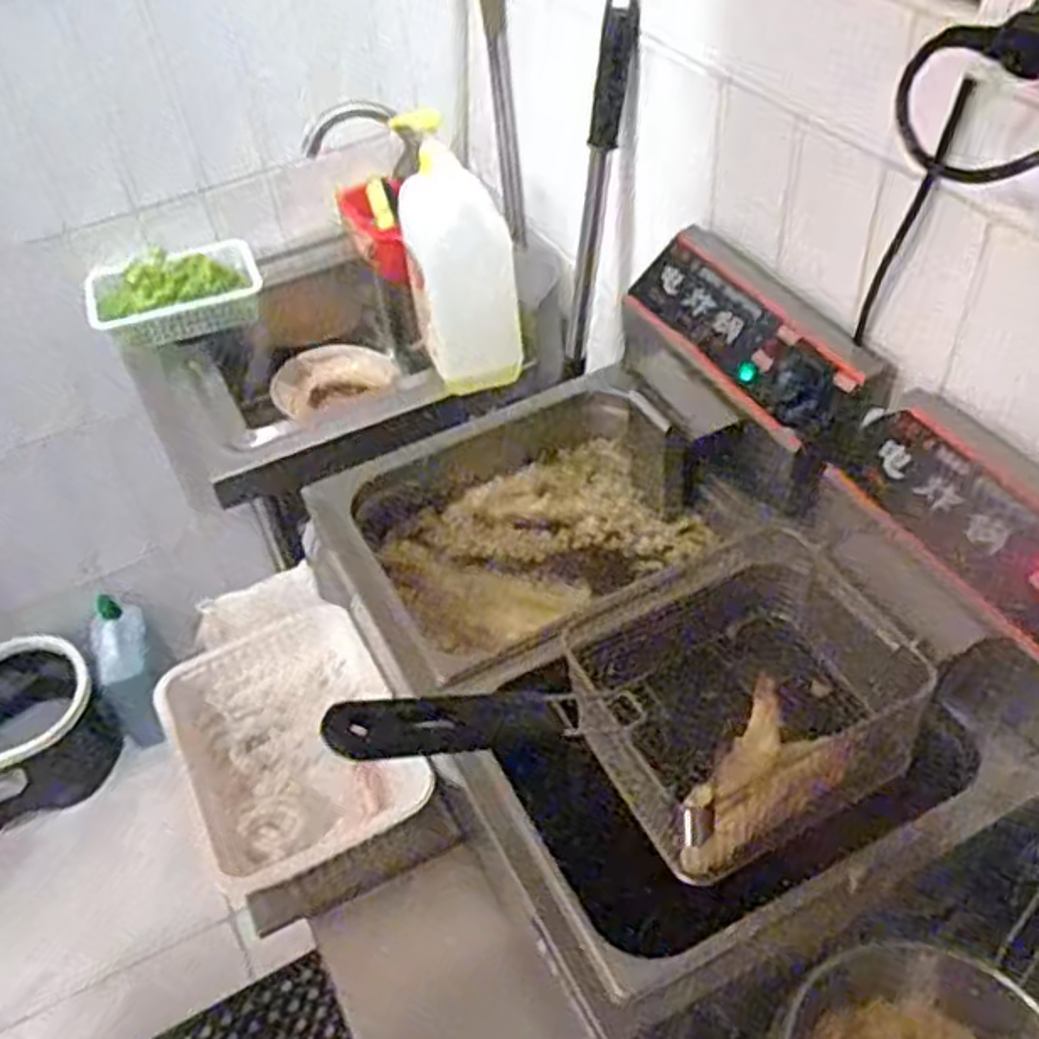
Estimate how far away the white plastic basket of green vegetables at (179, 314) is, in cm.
141.7
